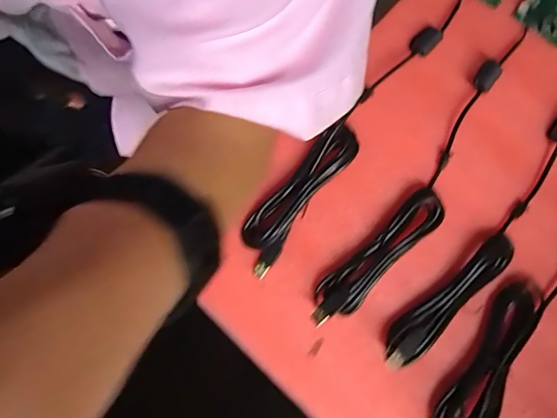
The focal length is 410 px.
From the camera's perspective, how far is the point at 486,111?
0.378 m

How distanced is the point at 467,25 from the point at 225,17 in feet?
1.075

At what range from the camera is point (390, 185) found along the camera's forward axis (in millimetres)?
394

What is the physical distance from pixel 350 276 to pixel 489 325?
13.4 cm

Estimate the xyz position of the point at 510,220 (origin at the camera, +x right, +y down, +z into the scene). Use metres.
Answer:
(0.227, 0.011, 0.381)

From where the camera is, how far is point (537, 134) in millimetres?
372

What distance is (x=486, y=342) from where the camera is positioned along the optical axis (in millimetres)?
368

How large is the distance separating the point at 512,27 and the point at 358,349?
358 mm

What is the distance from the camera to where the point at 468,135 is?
380 millimetres

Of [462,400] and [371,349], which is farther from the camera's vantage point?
[371,349]

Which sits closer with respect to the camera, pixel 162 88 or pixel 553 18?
pixel 162 88

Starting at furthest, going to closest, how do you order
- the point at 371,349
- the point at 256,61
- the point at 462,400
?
the point at 371,349 → the point at 462,400 → the point at 256,61

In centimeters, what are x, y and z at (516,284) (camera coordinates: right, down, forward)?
(22.2, 7.0, 37.0)

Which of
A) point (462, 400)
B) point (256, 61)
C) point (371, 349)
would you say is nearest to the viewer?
point (256, 61)

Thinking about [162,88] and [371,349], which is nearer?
[162,88]

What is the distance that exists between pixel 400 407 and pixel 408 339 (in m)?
0.070

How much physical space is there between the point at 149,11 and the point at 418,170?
0.960ft

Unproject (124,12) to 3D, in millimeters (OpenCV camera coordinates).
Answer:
(-64, -83, 175)

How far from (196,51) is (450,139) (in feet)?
0.942

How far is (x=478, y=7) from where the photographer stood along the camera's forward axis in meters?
0.385

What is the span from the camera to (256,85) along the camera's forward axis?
19.6cm

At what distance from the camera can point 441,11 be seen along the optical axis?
39.4 cm

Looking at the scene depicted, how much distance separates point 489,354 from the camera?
0.362 metres
